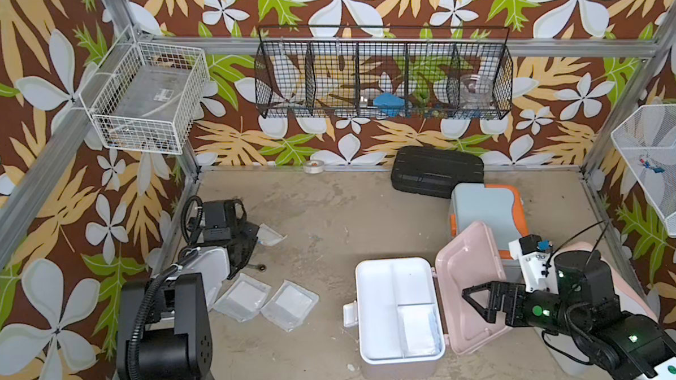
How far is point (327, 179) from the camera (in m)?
1.209
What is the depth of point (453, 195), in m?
0.986
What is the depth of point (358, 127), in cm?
116.2
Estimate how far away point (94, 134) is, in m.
0.786
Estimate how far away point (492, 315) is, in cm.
64.2
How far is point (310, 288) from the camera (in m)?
0.989
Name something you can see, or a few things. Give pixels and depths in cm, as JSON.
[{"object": "blue item in black basket", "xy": [390, 104], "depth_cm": 96.2}, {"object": "black hard case", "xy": [421, 170], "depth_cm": 114.3}, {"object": "white wire basket", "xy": [142, 103], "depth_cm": 85.6}]
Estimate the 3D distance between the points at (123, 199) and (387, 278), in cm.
61.9
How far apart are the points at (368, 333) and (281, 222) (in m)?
0.437
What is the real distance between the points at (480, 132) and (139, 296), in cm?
95.7
